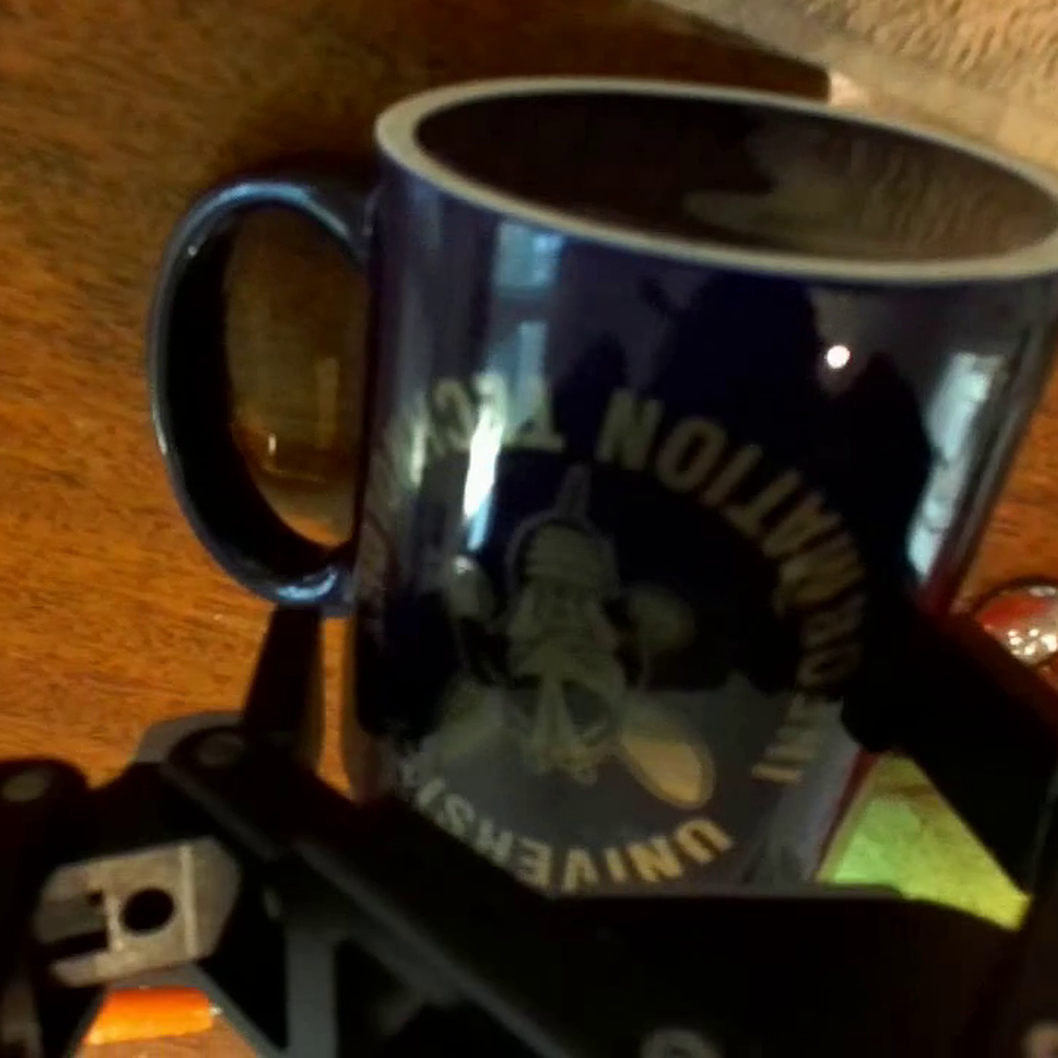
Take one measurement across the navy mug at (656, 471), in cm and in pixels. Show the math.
True size ≈ 11.7 cm
Edge pixels: (166, 261), (950, 598)
Size in the image = √((950 − 166)² + (598 − 261)²) = 853 px
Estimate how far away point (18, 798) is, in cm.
10.4
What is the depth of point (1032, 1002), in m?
0.073
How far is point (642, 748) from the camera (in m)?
0.126
